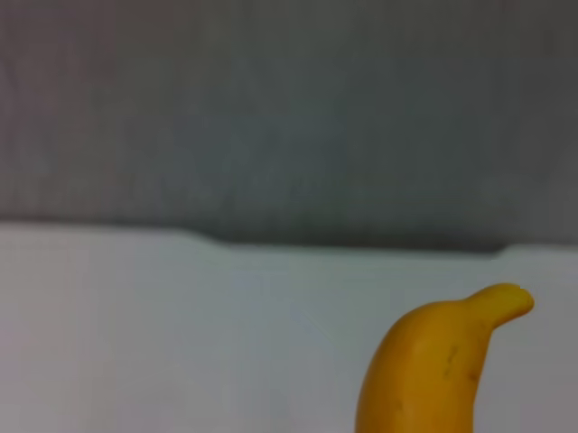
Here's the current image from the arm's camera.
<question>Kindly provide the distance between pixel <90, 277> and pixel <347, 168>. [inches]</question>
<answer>10.1</answer>
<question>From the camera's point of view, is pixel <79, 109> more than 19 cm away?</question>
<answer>yes</answer>
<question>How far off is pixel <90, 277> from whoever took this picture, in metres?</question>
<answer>0.473</answer>
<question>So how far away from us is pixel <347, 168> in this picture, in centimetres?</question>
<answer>54.0</answer>
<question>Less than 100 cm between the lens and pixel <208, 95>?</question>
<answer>yes</answer>
